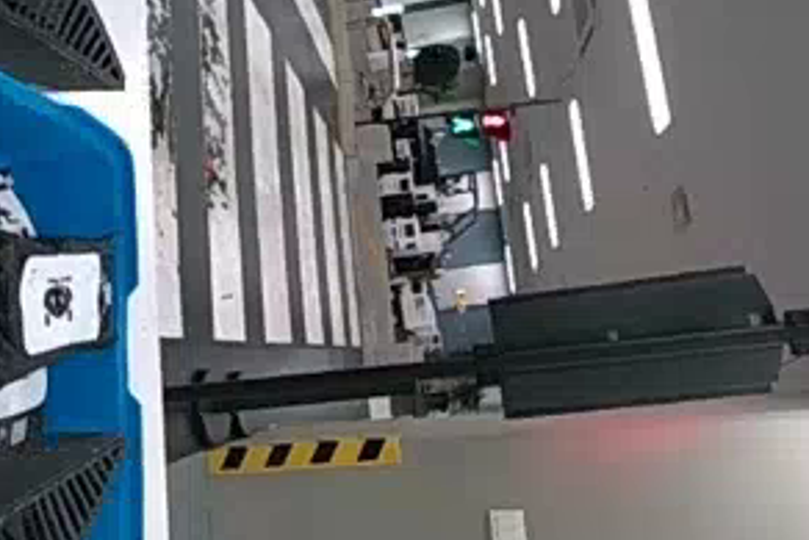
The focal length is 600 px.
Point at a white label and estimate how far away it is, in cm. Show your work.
Location: (59, 278)
Opposite edges: (60, 256), (60, 347)
Apparent size = 347 − 256 = 91 px
Physical size ≈ 5.5 cm
Depth = focal length × physical size ÷ apparent size = 600 × 5.5 ÷ 91 = 36.3 cm
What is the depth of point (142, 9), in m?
0.705
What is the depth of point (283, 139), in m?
4.291
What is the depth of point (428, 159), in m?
8.977
